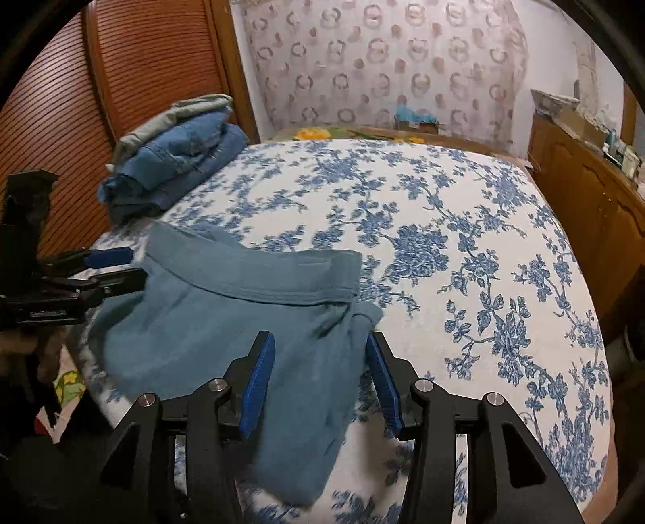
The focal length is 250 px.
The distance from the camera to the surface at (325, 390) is 11.6 centimetres.
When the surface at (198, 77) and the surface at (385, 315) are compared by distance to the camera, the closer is the surface at (385, 315).
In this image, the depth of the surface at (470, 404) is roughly 6.8 centimetres.
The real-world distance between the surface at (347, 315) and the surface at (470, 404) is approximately 8.8 centimetres.
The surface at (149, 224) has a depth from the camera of 29.9 centimetres.
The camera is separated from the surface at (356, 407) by 12.0 centimetres.
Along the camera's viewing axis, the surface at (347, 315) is 14.4 centimetres out.
